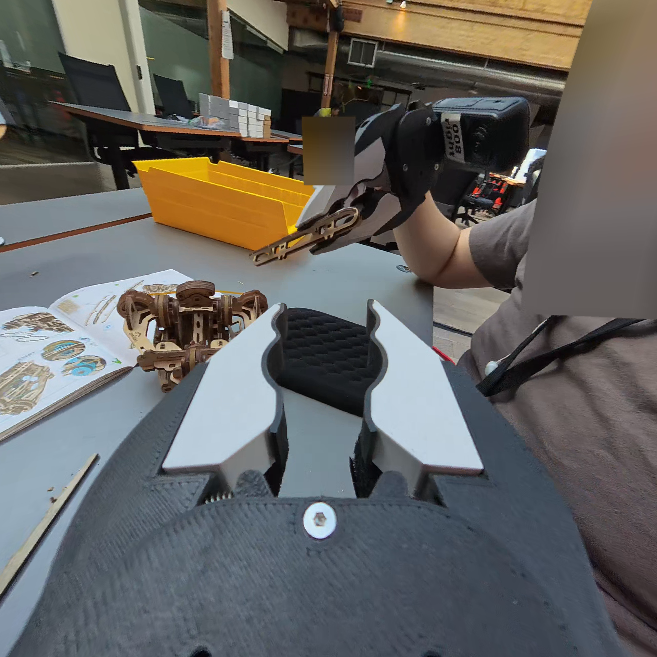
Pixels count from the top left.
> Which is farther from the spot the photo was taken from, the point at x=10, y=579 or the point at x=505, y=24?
point at x=505, y=24
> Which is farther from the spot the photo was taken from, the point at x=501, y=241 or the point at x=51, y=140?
point at x=51, y=140
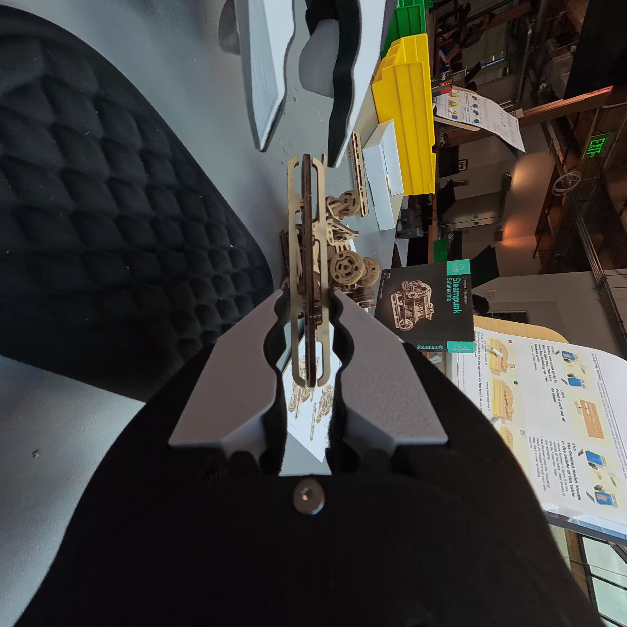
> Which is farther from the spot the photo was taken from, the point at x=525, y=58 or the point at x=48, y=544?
point at x=525, y=58
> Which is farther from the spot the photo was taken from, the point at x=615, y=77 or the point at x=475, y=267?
point at x=615, y=77
